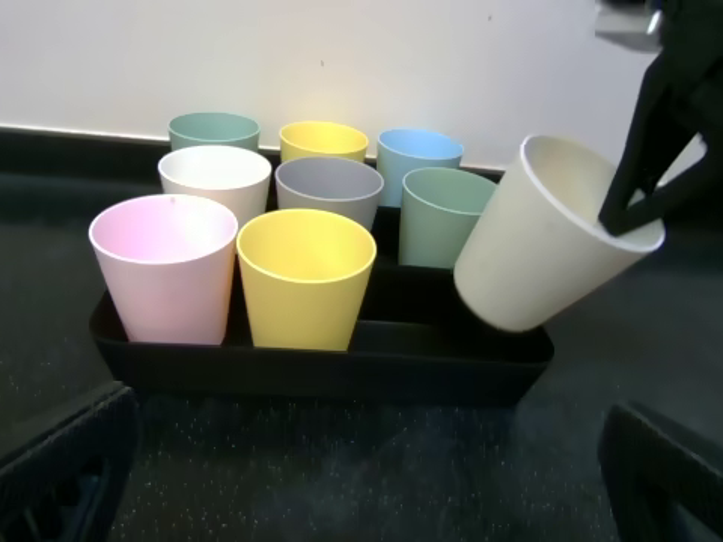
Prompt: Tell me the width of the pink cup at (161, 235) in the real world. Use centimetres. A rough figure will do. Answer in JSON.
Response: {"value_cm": 7}

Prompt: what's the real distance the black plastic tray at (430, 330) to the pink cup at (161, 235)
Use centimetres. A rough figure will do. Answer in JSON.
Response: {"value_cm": 20}

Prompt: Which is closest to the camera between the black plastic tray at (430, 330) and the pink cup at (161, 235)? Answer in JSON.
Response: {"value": "pink cup"}

